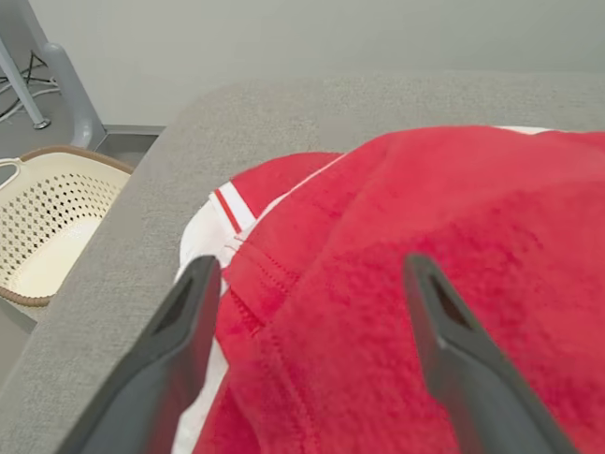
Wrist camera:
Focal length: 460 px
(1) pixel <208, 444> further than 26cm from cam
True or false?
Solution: False
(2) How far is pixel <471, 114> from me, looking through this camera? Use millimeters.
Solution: I'd estimate 329mm.
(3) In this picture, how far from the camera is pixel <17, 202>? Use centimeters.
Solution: Depth: 73.2cm.
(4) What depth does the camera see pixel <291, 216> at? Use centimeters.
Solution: Depth: 17.2cm.
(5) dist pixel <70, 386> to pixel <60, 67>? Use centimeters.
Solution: It comes to 73.8cm.
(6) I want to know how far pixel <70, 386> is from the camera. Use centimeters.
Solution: The camera is 22.7cm from pixel <70, 386>.
